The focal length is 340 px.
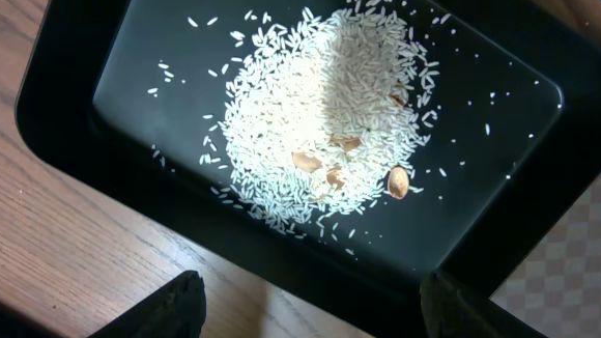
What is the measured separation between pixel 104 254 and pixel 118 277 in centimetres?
2.0

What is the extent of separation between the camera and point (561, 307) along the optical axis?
226 millimetres

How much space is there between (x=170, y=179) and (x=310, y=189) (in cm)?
9.0

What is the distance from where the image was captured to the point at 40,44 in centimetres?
16.2

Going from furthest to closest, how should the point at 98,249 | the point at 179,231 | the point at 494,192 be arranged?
the point at 98,249 → the point at 494,192 → the point at 179,231

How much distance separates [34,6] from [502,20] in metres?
0.259

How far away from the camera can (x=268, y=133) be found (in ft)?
0.666

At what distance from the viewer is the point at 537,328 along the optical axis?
0.761 ft

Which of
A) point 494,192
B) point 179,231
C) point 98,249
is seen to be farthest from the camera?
point 98,249

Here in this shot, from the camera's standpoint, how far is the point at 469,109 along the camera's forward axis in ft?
0.638

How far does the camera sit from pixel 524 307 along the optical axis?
0.747 ft

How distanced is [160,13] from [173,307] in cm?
17.5

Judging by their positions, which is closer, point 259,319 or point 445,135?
point 445,135

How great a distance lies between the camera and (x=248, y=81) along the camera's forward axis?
0.649 ft

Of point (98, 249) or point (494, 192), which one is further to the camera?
point (98, 249)

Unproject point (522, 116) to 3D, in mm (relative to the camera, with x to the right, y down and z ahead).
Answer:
(132, -31, 194)

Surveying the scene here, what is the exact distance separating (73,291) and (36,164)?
3.91 inches

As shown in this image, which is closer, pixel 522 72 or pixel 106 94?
pixel 522 72

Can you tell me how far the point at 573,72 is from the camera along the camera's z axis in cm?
17.1

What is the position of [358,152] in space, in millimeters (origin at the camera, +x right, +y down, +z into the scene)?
(35, -10, 201)

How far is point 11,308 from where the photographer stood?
26.2 centimetres

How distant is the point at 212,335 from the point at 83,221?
0.125m

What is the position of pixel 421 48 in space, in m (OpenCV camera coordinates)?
(0.068, -0.068, 0.187)
